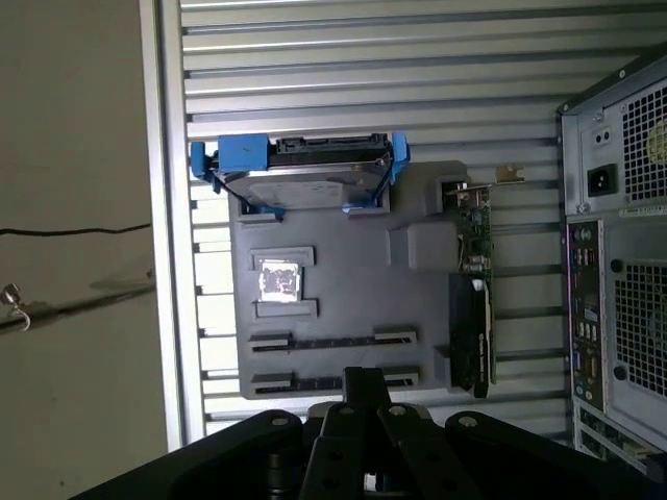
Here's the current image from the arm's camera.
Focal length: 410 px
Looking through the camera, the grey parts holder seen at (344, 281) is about 37 cm away.
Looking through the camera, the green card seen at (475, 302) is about 30 cm away.
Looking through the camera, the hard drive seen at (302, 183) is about 26 cm away.
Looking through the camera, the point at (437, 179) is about 33 cm away.
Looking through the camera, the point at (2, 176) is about 117 cm away.
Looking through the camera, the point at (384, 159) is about 22 cm away.
